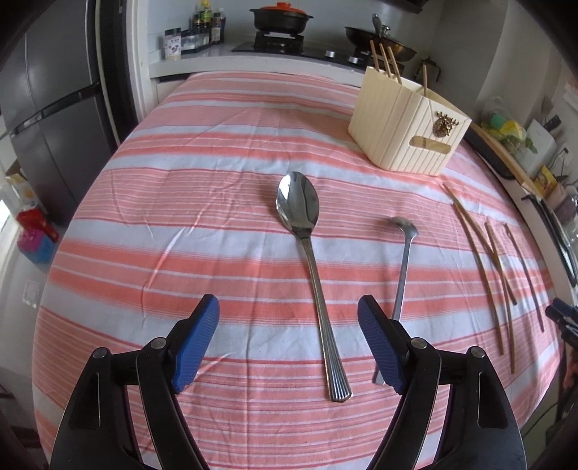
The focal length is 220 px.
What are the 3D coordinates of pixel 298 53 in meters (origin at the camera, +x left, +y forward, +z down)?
(-0.040, 0.578, -0.646)

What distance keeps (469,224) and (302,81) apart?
1.712 feet

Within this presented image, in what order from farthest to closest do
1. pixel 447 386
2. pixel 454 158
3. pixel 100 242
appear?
pixel 454 158
pixel 100 242
pixel 447 386

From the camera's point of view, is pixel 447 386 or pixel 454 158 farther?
pixel 454 158

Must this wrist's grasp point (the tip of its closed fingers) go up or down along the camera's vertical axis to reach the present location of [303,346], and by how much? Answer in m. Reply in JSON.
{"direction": "down", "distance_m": 0.041}

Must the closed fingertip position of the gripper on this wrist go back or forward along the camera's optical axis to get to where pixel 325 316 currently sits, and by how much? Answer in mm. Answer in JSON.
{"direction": "forward", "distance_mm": 28}

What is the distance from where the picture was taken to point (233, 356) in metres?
0.134

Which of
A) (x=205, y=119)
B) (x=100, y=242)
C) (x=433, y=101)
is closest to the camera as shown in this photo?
(x=100, y=242)

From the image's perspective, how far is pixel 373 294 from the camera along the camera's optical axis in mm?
176

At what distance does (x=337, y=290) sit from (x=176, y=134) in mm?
296

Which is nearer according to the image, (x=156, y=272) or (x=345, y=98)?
(x=156, y=272)

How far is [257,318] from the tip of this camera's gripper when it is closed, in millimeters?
38

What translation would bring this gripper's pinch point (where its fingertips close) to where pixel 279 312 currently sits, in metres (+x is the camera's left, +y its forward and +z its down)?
(0.006, 0.027, 0.019)

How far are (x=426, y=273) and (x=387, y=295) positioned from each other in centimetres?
6.0

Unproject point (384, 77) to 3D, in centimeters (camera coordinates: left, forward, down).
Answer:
(-13.0, 21.7, -21.5)

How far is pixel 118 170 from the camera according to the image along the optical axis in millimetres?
217

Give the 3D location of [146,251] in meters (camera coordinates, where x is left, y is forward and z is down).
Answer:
(0.122, 0.167, 0.010)

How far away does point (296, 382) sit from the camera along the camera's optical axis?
12.8 centimetres

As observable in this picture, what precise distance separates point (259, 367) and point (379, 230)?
0.173 m

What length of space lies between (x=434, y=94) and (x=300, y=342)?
0.446 m

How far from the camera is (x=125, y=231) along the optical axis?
173 millimetres

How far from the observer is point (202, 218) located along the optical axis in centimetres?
19.4

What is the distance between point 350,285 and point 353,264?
0.85 inches

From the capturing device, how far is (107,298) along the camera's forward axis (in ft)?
0.443

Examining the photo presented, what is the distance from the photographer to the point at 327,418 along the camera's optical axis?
11.4 centimetres

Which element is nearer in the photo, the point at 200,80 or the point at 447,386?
the point at 447,386

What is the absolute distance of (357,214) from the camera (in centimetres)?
22.5
